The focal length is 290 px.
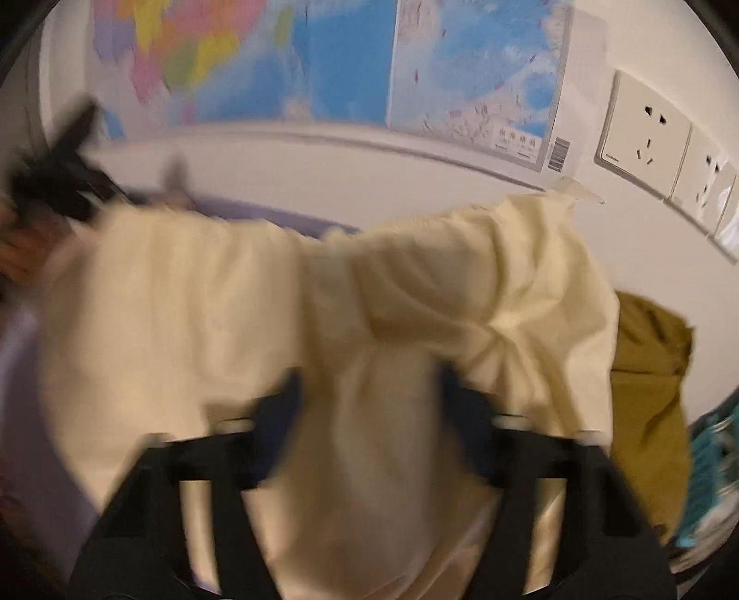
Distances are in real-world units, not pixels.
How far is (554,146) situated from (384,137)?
0.476 ft

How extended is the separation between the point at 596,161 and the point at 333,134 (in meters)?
0.23

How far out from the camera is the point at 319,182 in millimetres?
279

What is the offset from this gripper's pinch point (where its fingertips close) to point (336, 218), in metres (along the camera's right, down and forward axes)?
(-0.039, -0.128, 0.176)

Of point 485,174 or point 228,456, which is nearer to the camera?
point 228,456

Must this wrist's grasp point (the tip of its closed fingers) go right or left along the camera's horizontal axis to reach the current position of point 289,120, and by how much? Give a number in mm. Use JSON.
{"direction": "left", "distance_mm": 84}

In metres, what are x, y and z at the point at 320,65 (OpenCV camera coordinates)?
(-0.044, -0.210, 0.186)

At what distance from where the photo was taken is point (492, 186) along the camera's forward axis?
214 mm

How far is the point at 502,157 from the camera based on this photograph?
0.632 feet

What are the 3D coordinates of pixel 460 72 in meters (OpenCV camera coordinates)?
(0.068, -0.174, 0.157)

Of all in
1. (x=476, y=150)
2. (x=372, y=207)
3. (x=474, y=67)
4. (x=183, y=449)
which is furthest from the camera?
(x=372, y=207)

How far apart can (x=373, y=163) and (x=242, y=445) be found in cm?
24.6

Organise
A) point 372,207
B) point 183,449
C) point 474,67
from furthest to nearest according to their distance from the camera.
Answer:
point 372,207 → point 474,67 → point 183,449

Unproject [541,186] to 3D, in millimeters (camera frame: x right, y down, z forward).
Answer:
(142, -95, 192)

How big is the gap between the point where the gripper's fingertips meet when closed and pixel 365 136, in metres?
0.21

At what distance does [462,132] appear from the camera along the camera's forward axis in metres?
0.19

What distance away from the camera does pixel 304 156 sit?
0.26m

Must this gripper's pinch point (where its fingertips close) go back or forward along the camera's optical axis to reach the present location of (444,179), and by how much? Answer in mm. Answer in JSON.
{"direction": "forward", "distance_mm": 101}

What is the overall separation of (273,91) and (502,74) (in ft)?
0.71

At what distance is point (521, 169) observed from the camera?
0.19m

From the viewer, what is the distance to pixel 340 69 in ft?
0.61

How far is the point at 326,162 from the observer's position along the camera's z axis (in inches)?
10.19

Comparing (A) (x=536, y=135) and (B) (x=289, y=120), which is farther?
(B) (x=289, y=120)

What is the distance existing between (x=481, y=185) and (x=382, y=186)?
0.09m

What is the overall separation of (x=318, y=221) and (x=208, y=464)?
0.29m

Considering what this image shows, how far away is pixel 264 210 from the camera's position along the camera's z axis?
1.099 feet
